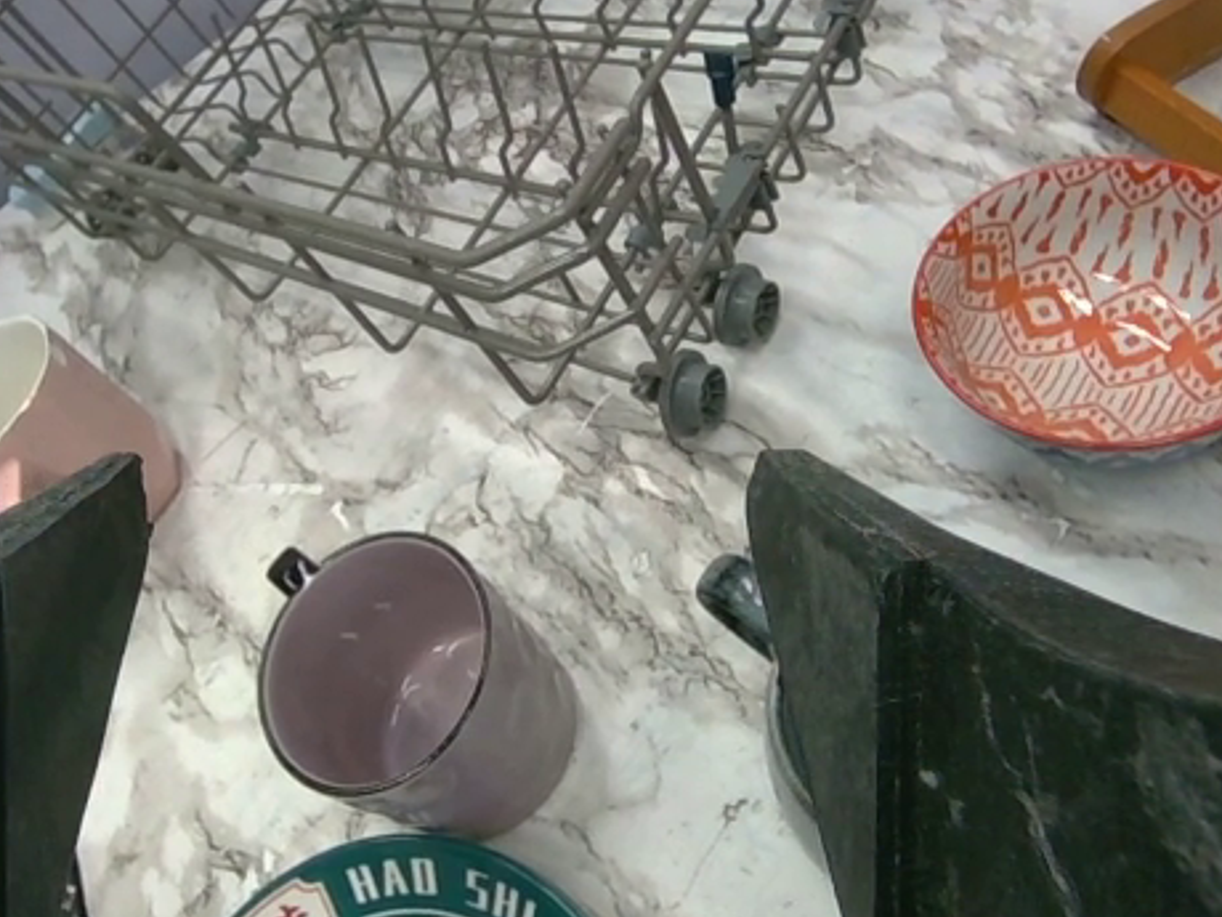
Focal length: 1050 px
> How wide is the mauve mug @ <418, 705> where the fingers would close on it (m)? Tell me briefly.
About 0.114 m.
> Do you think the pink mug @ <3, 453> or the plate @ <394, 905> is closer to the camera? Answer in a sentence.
The nearer one is the plate.
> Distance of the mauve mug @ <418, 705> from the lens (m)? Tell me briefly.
Maybe 0.416 m.
